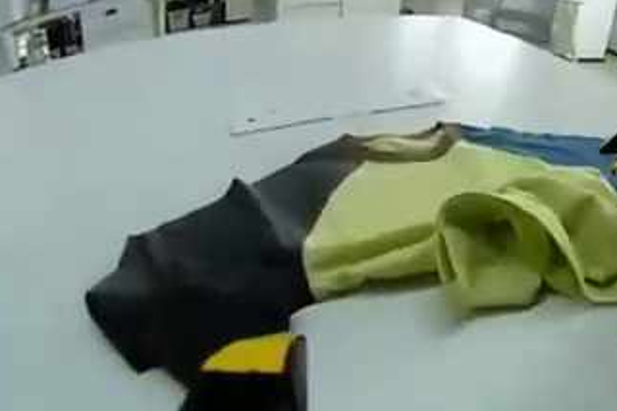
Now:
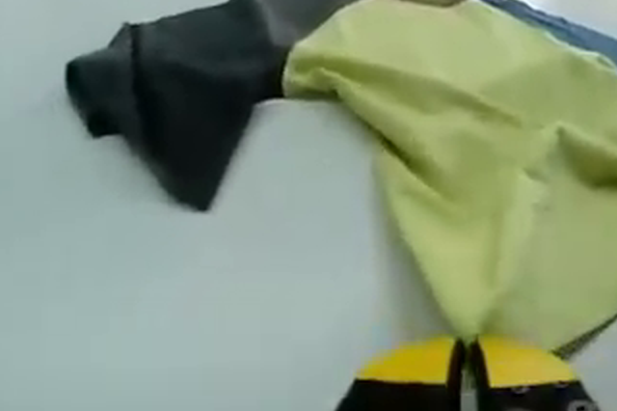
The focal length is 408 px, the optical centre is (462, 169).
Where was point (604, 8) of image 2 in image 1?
[581, 104]
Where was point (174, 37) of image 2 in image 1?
[185, 251]
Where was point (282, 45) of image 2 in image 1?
[290, 245]
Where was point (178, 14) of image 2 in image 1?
[179, 218]
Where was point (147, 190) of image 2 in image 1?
out of view
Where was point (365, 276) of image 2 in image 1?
out of view
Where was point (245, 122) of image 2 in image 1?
hidden
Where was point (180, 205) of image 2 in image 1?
out of view
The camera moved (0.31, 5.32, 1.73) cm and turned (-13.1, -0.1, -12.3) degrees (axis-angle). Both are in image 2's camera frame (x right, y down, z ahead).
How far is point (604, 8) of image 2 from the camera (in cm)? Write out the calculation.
In image 1: (581, 104)
Lens distortion: too large to triangulate
Depth by eye ≈ 60.7 cm
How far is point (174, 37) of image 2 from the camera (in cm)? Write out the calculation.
In image 1: (185, 251)
Lens distortion: too large to triangulate
Depth by eye ≈ 22.8 cm
